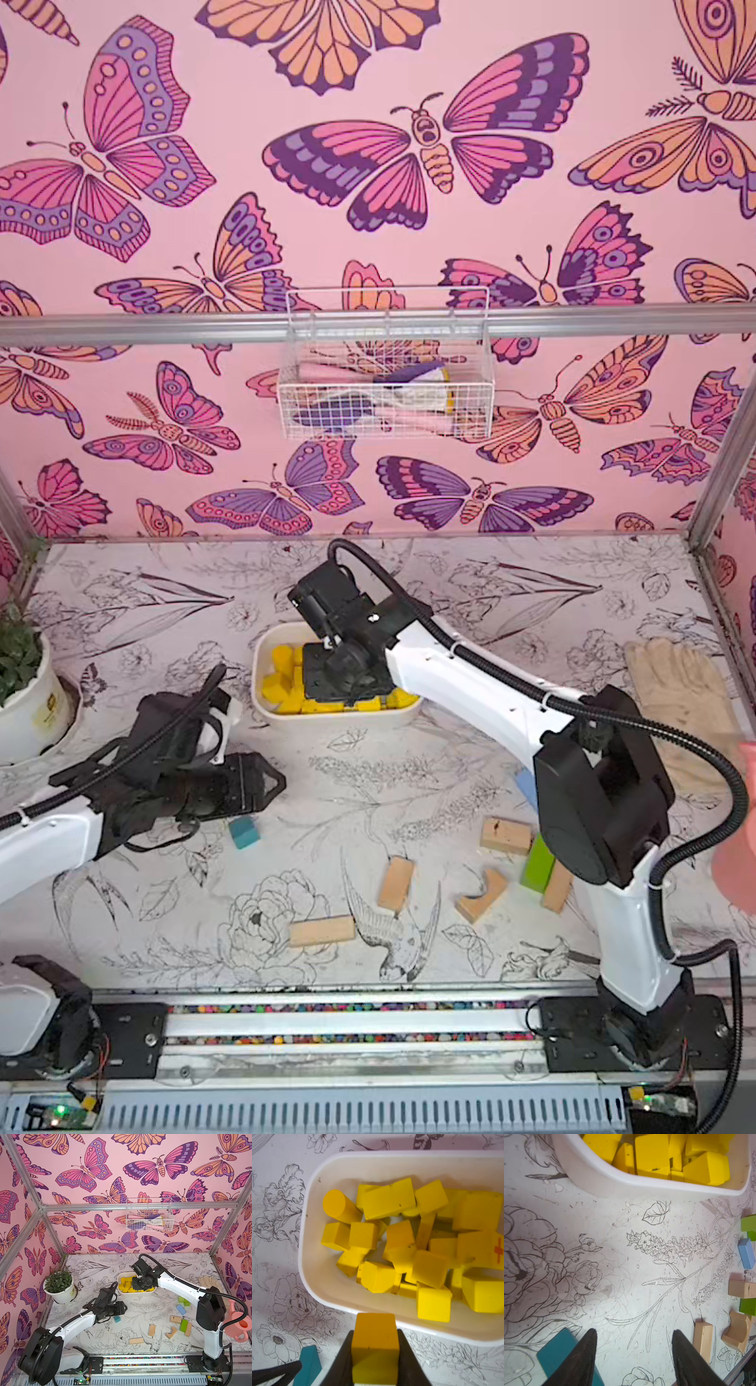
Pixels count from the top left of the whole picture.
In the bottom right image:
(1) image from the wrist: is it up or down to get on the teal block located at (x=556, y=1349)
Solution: down
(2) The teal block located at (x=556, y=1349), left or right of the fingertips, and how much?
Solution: left: 6.8 cm
